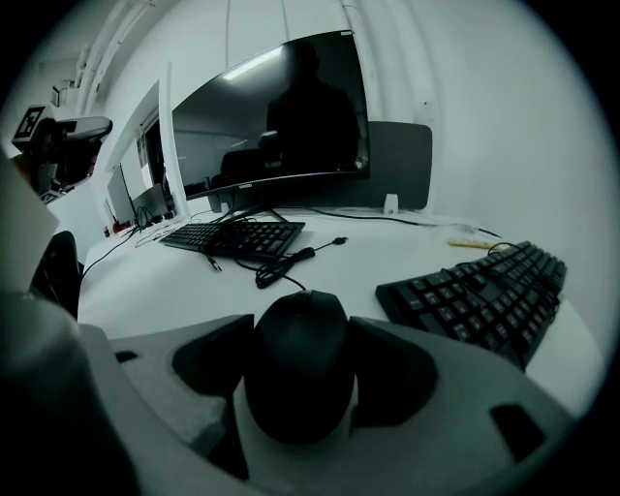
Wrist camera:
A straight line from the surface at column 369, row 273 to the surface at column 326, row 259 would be 6.6 centimeters long.
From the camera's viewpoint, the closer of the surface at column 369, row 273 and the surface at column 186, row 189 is the surface at column 369, row 273.
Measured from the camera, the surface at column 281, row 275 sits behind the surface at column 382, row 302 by 5.8 centimeters.
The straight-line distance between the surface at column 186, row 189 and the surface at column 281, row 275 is 55.2 centimeters.
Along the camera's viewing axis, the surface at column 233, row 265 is 22.1 centimeters out.
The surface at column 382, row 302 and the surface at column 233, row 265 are 21.3 centimeters apart.
